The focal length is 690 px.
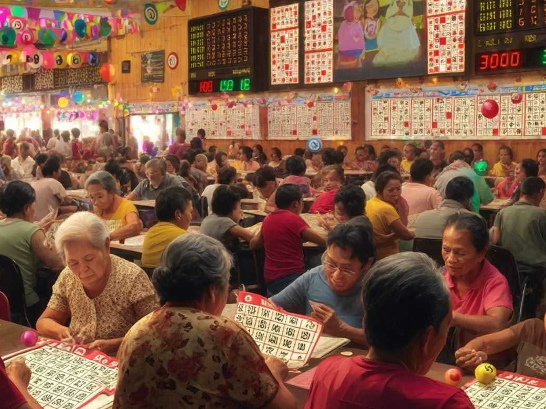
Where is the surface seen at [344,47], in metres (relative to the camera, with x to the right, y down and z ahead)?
(1.13, -2.47, 10.96)

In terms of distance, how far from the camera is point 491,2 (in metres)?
8.94

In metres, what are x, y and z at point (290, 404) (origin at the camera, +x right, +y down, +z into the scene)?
(0.05, 0.56, 1.92)

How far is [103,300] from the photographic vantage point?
9.71 ft

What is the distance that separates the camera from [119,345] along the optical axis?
276 centimetres

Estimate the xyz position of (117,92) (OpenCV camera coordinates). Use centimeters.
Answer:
(-370, -268, 1635)

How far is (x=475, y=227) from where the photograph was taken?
120 inches

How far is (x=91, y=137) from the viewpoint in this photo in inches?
708

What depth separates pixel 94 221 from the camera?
2.94 metres

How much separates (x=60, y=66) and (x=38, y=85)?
4.51 meters

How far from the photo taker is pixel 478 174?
717cm

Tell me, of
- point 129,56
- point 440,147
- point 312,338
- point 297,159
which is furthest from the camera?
point 129,56

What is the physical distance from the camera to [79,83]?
18678mm

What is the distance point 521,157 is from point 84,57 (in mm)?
11433

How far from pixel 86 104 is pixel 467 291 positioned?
17.2m

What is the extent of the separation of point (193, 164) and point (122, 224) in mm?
4070

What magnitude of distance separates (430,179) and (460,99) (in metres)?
3.72

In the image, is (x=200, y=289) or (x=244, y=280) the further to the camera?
(x=244, y=280)

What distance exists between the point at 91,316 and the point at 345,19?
8847 mm

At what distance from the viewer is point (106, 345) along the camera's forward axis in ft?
8.94

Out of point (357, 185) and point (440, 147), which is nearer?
point (357, 185)

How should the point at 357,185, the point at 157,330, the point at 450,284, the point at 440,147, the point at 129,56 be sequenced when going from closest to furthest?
1. the point at 157,330
2. the point at 450,284
3. the point at 357,185
4. the point at 440,147
5. the point at 129,56

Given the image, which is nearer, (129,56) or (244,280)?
(244,280)
